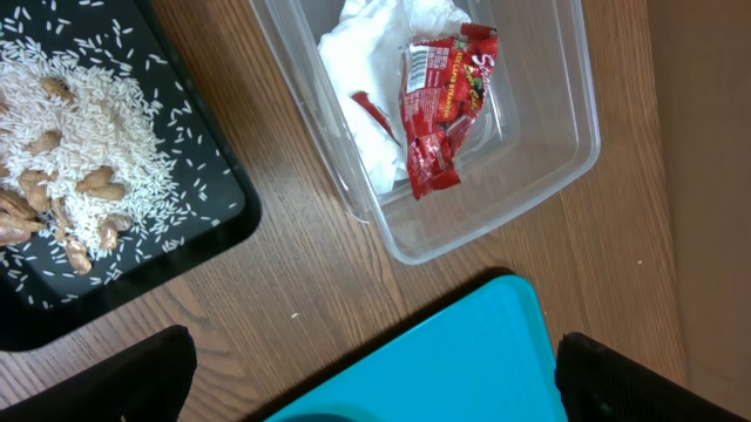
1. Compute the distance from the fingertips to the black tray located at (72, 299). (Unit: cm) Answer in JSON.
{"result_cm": 29}
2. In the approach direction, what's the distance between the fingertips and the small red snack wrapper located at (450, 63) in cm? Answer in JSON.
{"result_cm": 22}
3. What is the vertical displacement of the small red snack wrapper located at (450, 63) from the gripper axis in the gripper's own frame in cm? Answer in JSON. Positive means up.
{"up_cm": 5}
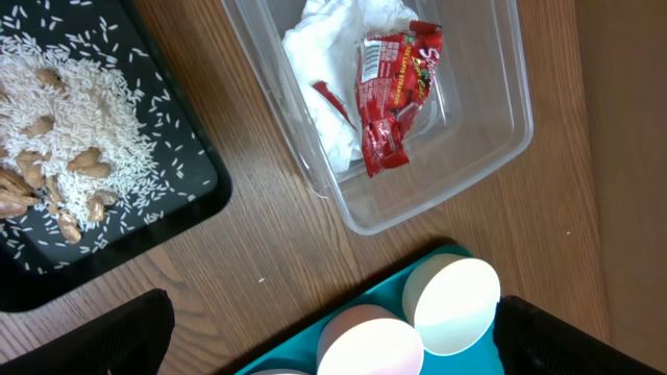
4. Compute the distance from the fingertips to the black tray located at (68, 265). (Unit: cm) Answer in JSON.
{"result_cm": 29}
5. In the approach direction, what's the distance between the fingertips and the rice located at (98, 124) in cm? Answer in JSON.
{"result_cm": 18}
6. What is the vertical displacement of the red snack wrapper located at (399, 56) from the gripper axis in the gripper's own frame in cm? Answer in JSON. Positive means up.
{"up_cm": 5}
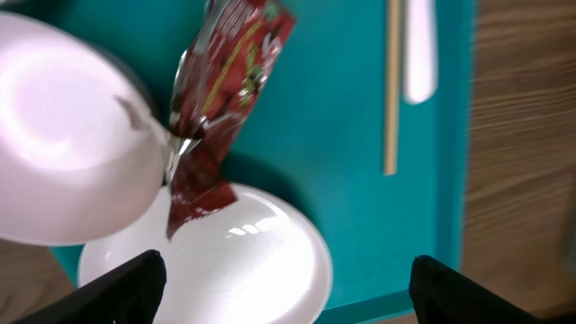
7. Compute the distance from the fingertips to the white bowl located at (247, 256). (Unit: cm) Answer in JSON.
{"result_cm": 15}
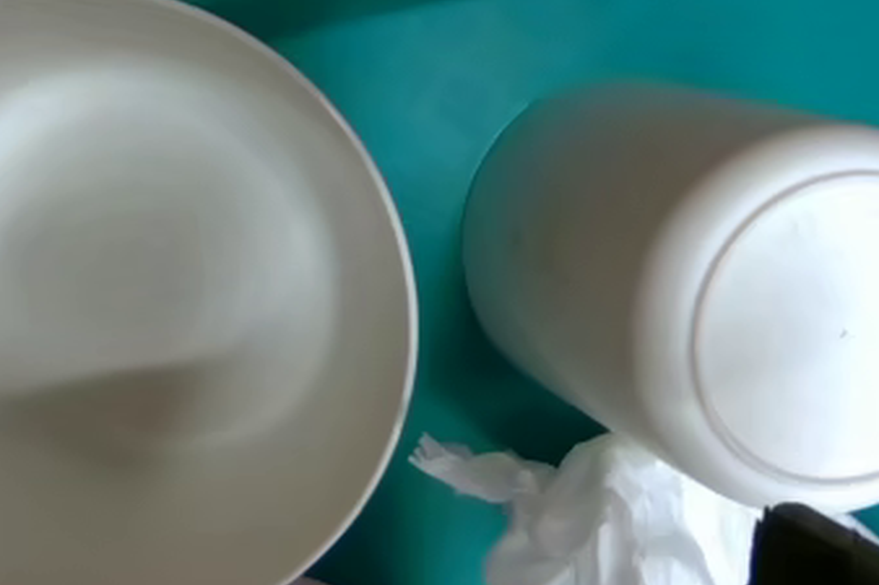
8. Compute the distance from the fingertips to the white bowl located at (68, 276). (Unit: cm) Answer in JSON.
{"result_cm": 12}
